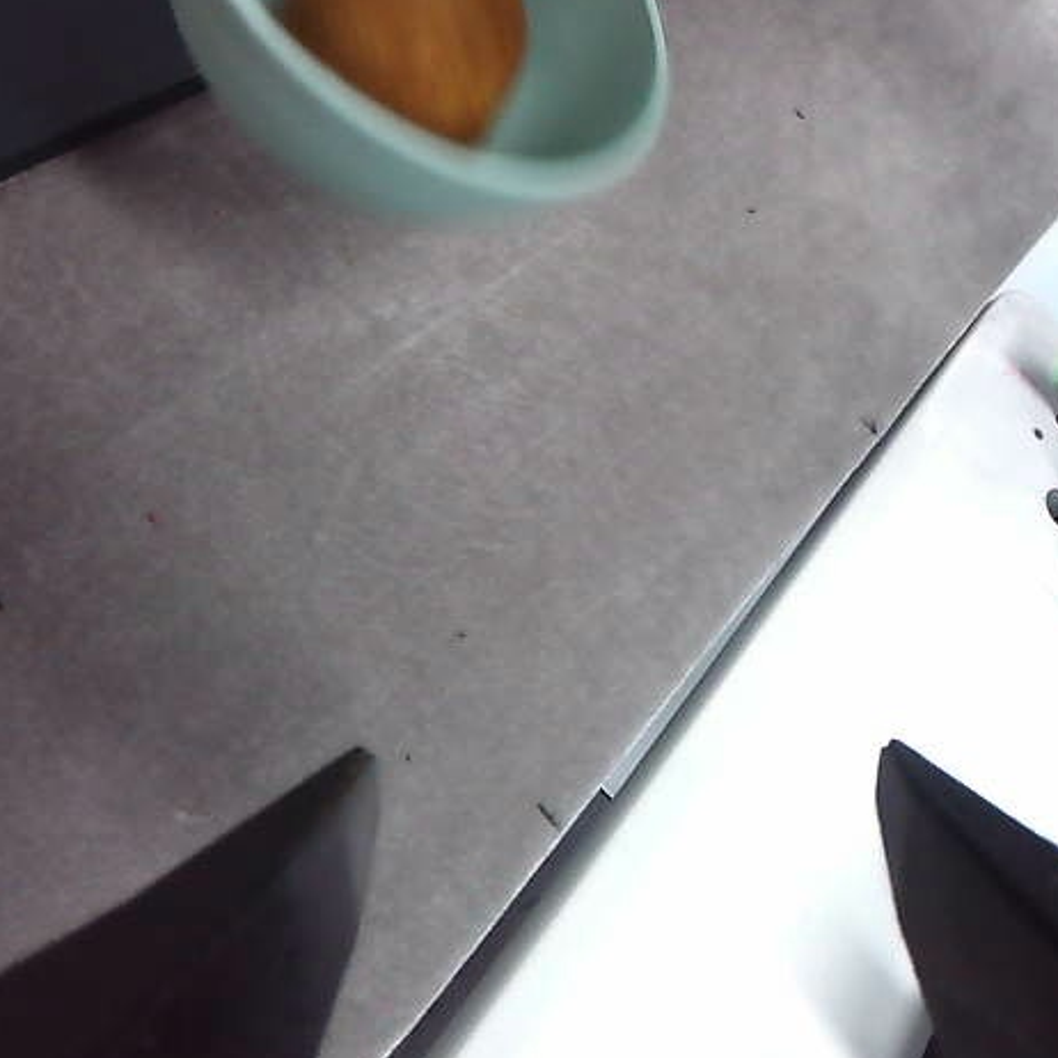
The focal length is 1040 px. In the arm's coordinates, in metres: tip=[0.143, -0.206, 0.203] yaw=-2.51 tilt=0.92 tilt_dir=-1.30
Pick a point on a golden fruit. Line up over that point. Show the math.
Golden fruit: pixel (411, 42)
Where the gripper would land: (338, 935)
Gap right in the image ~ -0.026 m (as if seen from straight overhead; perspective puts the point's pixel right of the landing spot)
Gap up in the image ~ 0.208 m
Image right, in the arm's axes = (cos(yaw), sin(yaw)) = (cos(-2.51), sin(-2.51)) = (-0.807, -0.590)
Image up, in the arm's axes = (-sin(yaw), cos(yaw)) = (0.590, -0.807)
Move = gap right * image right + gap up * image up = -0.026 * (-0.807, -0.590) + 0.208 * (0.590, -0.807) = (0.144, -0.153) m
Goal = tip + move = (0.143, -0.206) + (0.144, -0.153) = (0.287, -0.359) m
Distance to move = sqrt(0.144**2 + (-0.153)**2) = 0.210 m
Lined up before the move (within 0.02 m)? 0.210 >= 0.02, so no
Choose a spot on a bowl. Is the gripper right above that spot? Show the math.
Bowl: pixel (342, 145)
Where the gripper would land: (338, 935)
Gap right in the image ~ -0.039 m
Gap up in the image ~ 0.161 m
Image right, in the arm's axes = (cos(yaw), sin(yaw)) = (cos(-2.51), sin(-2.51)) = (-0.807, -0.590)
Image up, in the arm's axes = (-sin(yaw), cos(yaw)) = (0.590, -0.807)
Move = gap right * image right + gap up * image up = -0.039 * (-0.807, -0.590) + 0.161 * (0.590, -0.807) = (0.126, -0.107) m
Goal = tip + move = (0.143, -0.206) + (0.126, -0.107) = (0.269, -0.313) m
Distance to move = sqrt(0.126**2 + (-0.107)**2) = 0.165 m
Lined up (within 0.02 m)? 0.165 >= 0.02, so no
